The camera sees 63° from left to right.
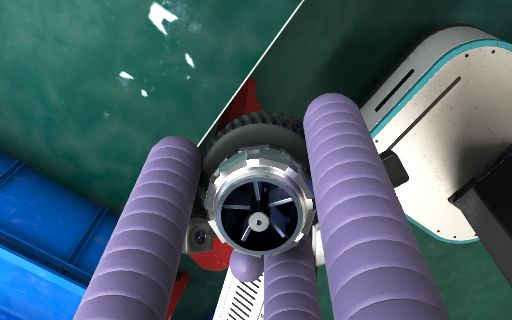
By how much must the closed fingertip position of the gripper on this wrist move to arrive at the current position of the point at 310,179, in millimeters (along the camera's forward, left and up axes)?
(-24, -12, -3)

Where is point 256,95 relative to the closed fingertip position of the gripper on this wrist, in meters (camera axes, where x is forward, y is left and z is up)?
(1.160, 0.001, 0.203)

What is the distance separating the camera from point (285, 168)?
0.108 metres

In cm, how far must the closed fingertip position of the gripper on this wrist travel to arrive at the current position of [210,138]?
125.0

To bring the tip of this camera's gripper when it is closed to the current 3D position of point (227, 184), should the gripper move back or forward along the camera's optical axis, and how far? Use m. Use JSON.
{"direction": "back", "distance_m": 0.034}

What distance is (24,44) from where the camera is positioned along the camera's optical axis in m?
0.495

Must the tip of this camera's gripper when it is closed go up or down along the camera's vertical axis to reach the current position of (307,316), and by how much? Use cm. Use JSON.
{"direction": "down", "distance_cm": 4.1}

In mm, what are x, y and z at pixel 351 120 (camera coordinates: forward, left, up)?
(105, -24, 10)

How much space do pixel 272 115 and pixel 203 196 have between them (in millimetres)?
33

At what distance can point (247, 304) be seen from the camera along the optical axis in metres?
0.438

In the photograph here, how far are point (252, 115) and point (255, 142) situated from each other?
1.3cm

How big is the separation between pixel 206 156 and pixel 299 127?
0.098ft

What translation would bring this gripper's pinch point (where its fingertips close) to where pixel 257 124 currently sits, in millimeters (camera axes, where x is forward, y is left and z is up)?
(-18, 3, 12)

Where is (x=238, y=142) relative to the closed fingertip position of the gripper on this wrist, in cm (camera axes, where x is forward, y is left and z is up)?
(-1.7, 0.8, 0.7)

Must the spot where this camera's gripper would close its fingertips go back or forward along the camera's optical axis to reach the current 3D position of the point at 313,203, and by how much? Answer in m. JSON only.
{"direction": "back", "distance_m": 0.026}

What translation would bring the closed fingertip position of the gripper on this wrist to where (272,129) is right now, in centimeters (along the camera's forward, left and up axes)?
(-1.9, -0.2, 1.1)

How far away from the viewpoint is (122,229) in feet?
0.308

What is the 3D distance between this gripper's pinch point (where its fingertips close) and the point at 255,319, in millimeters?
332

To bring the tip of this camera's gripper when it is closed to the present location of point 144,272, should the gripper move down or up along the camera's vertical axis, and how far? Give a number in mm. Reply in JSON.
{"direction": "down", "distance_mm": 20}

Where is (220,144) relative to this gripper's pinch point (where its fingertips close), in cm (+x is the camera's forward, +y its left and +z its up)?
(-1.6, 1.4, 0.7)
